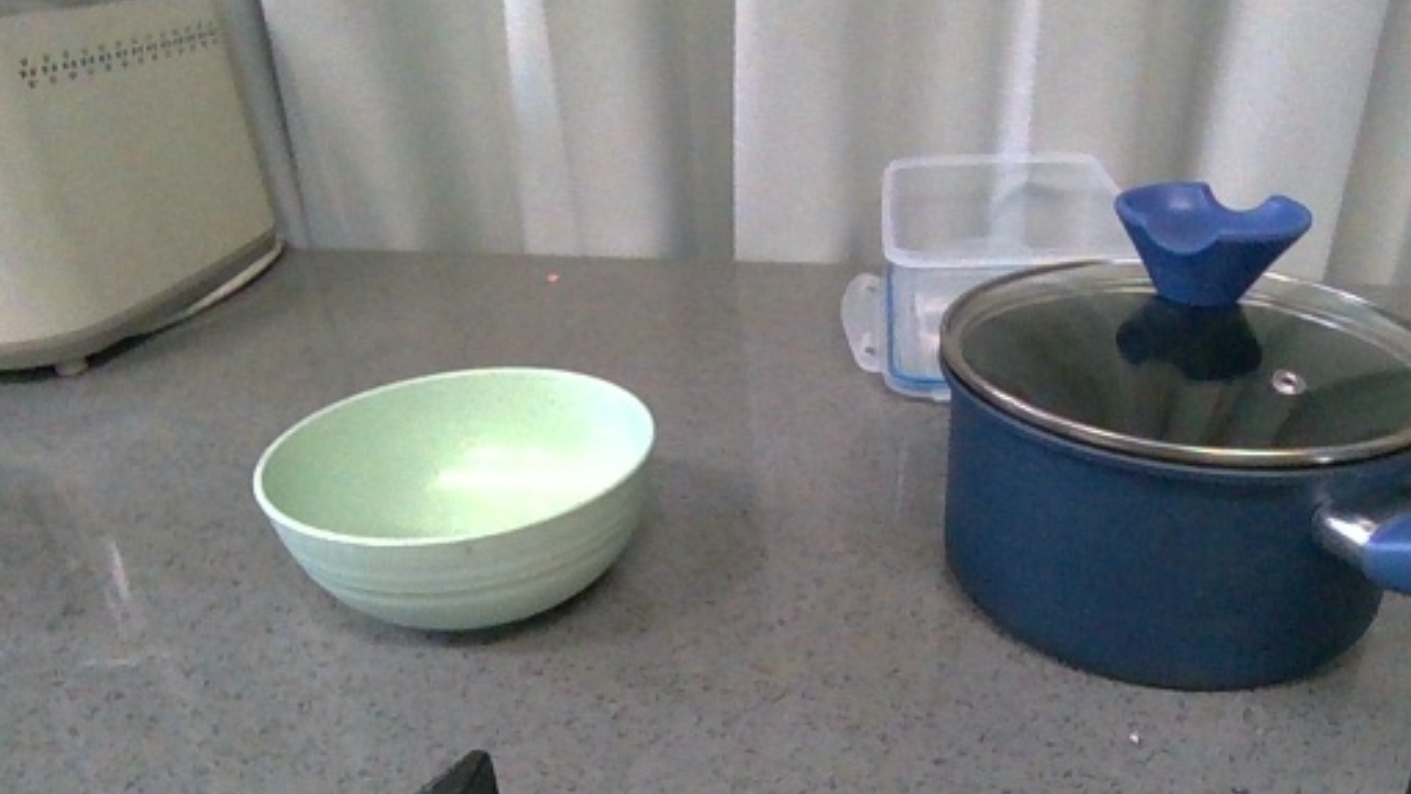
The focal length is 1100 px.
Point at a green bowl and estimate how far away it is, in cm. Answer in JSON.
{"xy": [447, 497], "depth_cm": 43.5}
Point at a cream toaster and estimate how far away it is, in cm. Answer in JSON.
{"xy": [111, 191], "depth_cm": 58.7}
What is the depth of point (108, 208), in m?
0.58
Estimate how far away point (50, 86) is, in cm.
54.1
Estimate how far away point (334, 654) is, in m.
0.37
